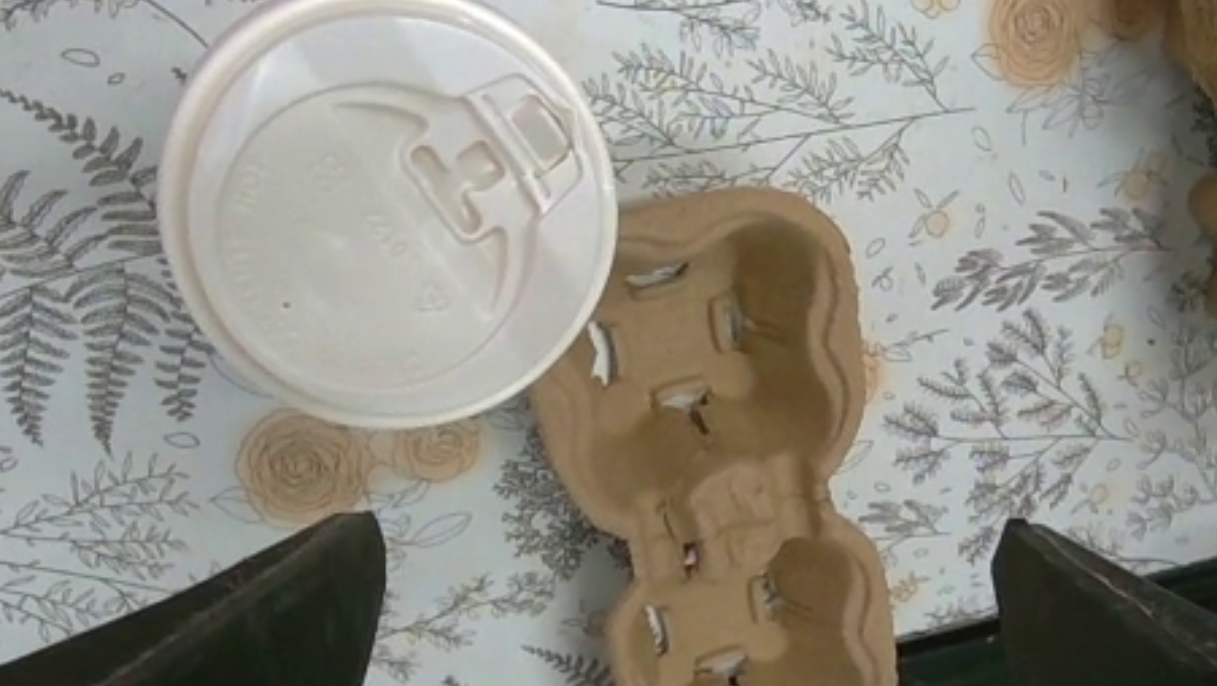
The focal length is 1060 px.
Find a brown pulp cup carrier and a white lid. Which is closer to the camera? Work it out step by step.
Brown pulp cup carrier: at (700, 422), depth ≈ 35.8 cm
White lid: at (387, 206), depth ≈ 20.6 cm
Comparison: 20.6 < 35.8
Answer: white lid
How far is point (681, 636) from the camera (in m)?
0.393
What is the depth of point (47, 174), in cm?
28.2
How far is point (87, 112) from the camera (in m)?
0.281
